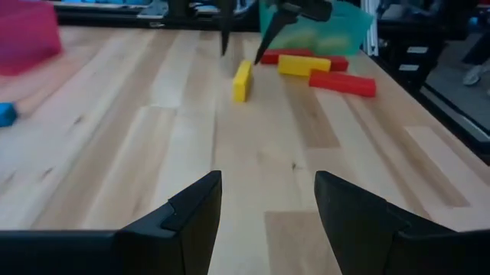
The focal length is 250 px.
- Euclidean distance to the yellow block seen at column 295, row 65 from fingertips: 29.7cm
- the red block seen at column 335, row 81 left-right relation to gripper: right
- the blue block seen at column 9, row 114 fingertip range: 29.4cm
- the red bin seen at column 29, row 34 left-right relation to gripper: left
- fingertips to the red block seen at column 335, row 81 along approach axis: 25.2cm
- gripper advance to level with the red bin: 27.0cm
